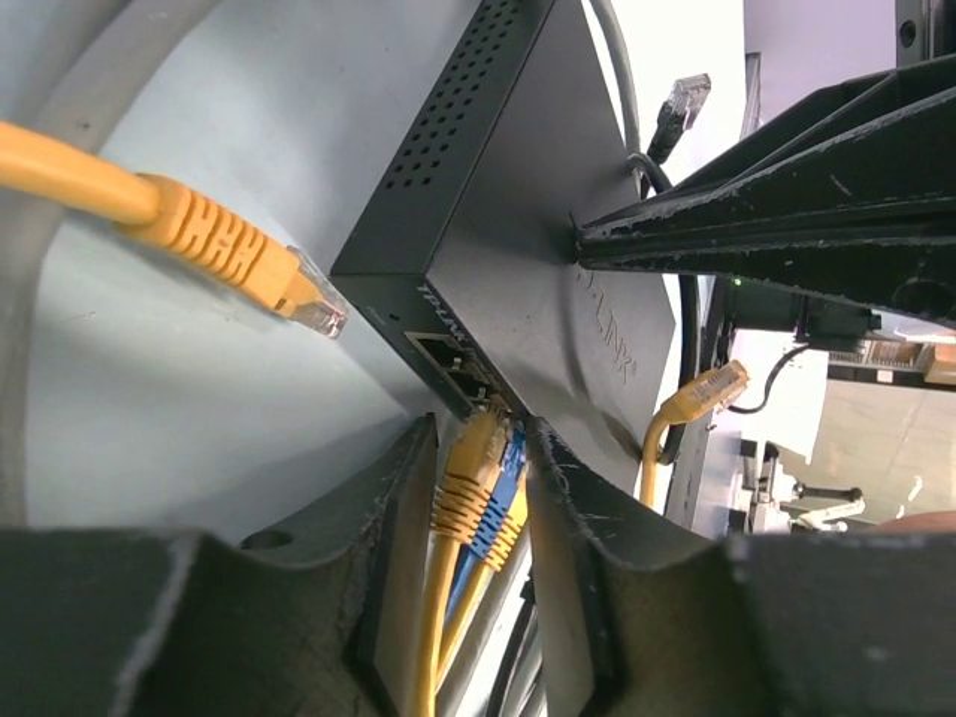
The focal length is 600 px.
How far left/right must the TCP travel to sit in line with the yellow plug at column 471, row 468? No need to be exact. 4 mm to the right
